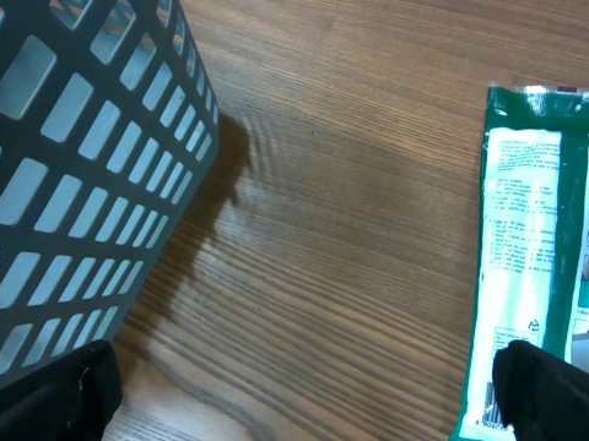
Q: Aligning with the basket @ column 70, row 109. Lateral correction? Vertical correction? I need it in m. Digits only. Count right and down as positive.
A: [-0.092, -0.044]
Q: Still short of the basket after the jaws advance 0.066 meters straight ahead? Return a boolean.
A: True
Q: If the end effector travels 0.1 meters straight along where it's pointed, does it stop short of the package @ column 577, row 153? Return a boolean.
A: True
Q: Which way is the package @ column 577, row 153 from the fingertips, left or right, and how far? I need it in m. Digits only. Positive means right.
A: 0.202
